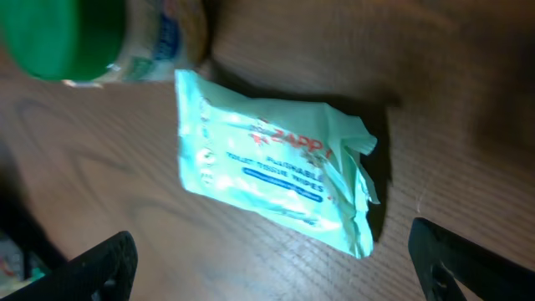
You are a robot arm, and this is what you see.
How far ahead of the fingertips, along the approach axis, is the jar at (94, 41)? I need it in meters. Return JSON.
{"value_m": 0.050}
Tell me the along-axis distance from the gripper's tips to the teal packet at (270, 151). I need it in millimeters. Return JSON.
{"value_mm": 55}
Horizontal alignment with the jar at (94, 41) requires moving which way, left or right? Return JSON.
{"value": "left"}
